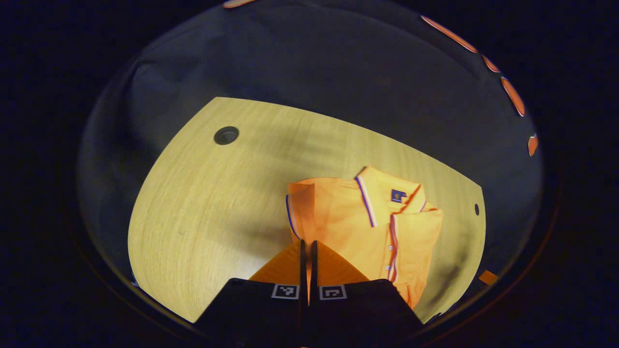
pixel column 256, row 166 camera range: 263 millimeters
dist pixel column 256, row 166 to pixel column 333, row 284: 242 millimeters
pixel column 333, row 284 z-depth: 68 millimeters
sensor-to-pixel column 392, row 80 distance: 206 millimeters
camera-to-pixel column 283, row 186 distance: 256 millimeters
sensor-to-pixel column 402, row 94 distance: 226 millimeters
